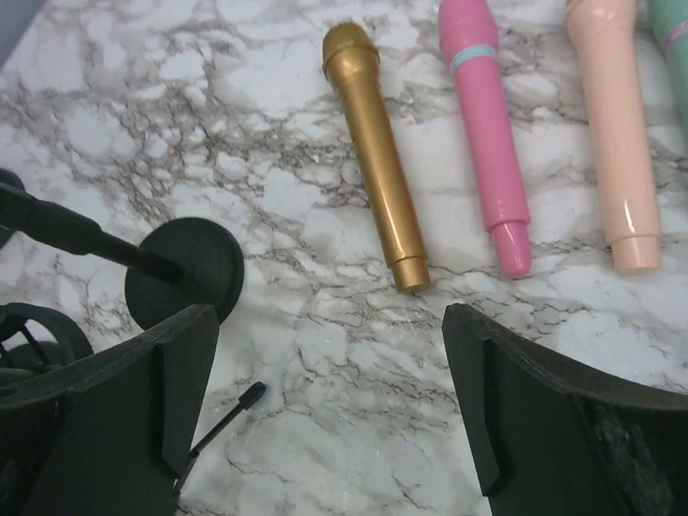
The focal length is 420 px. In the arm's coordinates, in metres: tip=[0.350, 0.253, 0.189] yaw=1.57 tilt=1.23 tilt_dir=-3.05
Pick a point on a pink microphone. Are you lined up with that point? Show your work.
Pink microphone: at (469, 43)
Going straight down, the gripper lands at: (397, 365)
Error right in the picture ≈ 0.074 m
Error up in the picture ≈ 0.231 m
Picture right, in the arm's axes = (cos(yaw), sin(yaw)) = (cos(1.57), sin(1.57)) = (0.001, 1.000)
Picture up, in the arm's axes = (-sin(yaw), cos(yaw)) = (-1.000, 0.001)
Move = error right × picture right + error up × picture up = 0.074 × (0.001, 1.000) + 0.231 × (-1.000, 0.001) = (-0.231, 0.074) m
Target = tip + move = (0.350, 0.253) + (-0.231, 0.074) = (0.119, 0.327) m
Distance to move = √((-0.231)² + 0.074²) = 0.243 m
Lined up (within 0.02 m)? 0.243 ≥ 0.02, so no
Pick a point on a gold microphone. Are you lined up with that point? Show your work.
Gold microphone: at (349, 53)
Going straight down, the gripper lands at: (397, 365)
Error right in the picture ≈ -0.019 m
Error up in the picture ≈ 0.241 m
Picture right, in the arm's axes = (cos(yaw), sin(yaw)) = (cos(1.57), sin(1.57)) = (0.001, 1.000)
Picture up, in the arm's axes = (-sin(yaw), cos(yaw)) = (-1.000, 0.001)
Move = error right × picture right + error up × picture up = -0.019 × (0.001, 1.000) + 0.241 × (-1.000, 0.001) = (-0.241, -0.019) m
Target = tip + move = (0.350, 0.253) + (-0.241, -0.019) = (0.109, 0.234) m
Distance to move = √((-0.241)² + (-0.019)²) = 0.242 m
Lined up (within 0.02 m)? 0.242 ≥ 0.02, so no
